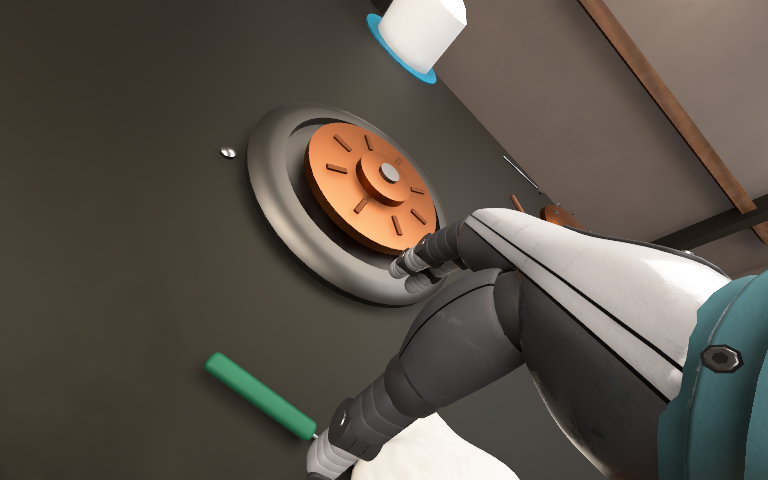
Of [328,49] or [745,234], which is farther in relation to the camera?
[745,234]

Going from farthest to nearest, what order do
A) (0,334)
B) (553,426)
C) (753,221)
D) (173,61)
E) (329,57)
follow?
1. (753,221)
2. (329,57)
3. (553,426)
4. (173,61)
5. (0,334)

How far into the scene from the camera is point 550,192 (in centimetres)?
206.2

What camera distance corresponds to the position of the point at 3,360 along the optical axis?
0.706 feet

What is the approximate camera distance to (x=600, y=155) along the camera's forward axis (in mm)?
1835

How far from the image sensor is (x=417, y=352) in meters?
0.091

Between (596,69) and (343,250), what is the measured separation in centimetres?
194.3

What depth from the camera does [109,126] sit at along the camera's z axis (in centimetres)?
34.4

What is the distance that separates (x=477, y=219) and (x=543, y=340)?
65mm

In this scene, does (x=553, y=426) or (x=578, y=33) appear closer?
(x=553, y=426)

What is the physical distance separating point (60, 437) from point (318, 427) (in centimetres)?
20.3

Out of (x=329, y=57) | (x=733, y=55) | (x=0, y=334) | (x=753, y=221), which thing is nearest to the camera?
(x=0, y=334)

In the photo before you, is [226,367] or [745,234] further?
[745,234]

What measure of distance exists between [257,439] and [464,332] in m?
0.297

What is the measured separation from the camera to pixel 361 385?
37.4 centimetres

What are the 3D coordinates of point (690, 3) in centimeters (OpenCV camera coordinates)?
(141.8, -109.4, 137.3)

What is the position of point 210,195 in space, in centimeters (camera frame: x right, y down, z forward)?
(-22.1, -5.7, 37.8)

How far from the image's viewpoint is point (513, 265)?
0.084 meters

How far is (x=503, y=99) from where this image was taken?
6.050 ft

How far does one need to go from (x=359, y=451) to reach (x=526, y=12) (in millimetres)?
2104

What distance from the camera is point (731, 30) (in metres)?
1.376

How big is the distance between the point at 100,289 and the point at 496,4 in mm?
2068

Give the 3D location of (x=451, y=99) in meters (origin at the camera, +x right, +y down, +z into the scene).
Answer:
(0.292, -0.608, 1.285)
